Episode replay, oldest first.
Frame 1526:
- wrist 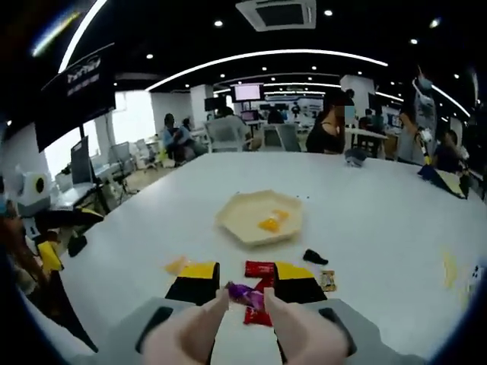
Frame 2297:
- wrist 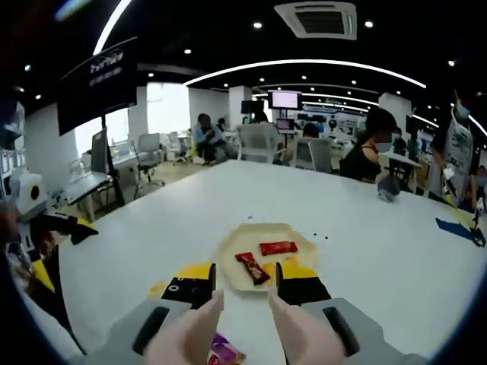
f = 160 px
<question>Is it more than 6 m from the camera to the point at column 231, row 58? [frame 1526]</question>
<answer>nope</answer>
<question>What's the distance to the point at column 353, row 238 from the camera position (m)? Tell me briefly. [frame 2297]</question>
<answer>It's roughly 0.36 m from the lens.</answer>
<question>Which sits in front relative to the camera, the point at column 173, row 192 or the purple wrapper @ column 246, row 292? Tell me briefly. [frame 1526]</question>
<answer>The purple wrapper @ column 246, row 292 is closer.</answer>
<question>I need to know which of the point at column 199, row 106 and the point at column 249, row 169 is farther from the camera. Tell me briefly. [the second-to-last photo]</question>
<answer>It would be the point at column 199, row 106.</answer>
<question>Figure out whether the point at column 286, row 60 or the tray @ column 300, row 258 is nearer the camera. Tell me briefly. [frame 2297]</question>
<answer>Pretty sure it's the tray @ column 300, row 258.</answer>
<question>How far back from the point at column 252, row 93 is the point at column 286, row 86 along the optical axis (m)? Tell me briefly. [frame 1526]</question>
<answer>The point at column 286, row 86 is farther by 2.80 m.</answer>
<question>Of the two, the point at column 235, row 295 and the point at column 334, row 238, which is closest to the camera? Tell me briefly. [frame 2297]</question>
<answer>the point at column 235, row 295</answer>
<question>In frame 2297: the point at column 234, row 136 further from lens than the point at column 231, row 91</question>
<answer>nope</answer>
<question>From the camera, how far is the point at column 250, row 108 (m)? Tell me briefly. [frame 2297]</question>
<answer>The camera is 3.56 m from the point at column 250, row 108.</answer>
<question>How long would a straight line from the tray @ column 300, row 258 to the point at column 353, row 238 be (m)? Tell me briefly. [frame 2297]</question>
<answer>It comes to 0.19 m.</answer>
